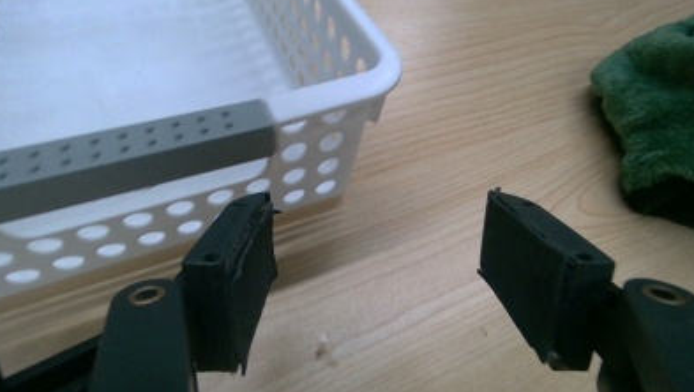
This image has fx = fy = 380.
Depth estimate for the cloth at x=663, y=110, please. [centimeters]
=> 18.7
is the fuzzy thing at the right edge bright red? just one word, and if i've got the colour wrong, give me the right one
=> green
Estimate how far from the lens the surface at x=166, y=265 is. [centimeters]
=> 15.3
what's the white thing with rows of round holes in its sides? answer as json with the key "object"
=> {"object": "plastic basket"}
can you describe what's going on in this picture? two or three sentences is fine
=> a white plastic basket with round holes and a grey strip along its rim sits on a light wood-grain surface at the upper left. a fuzzy dark green cloth-like item is bunched up at the right edge. the two black gripper fingers are open at the bottom, with nothing held between them.
